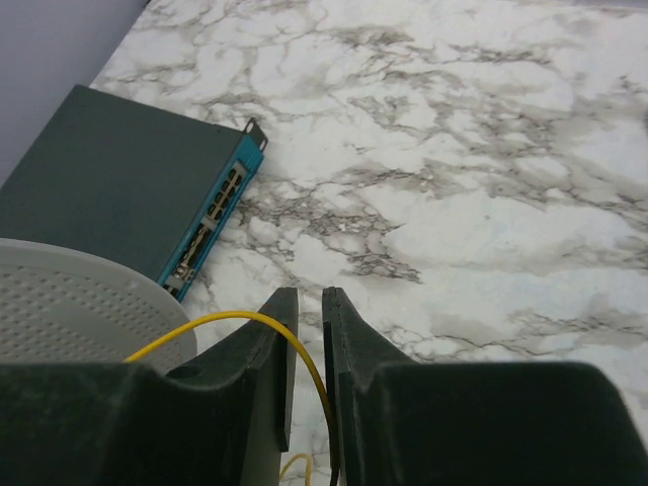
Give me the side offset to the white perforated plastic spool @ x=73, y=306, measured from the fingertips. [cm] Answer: left by 8.6
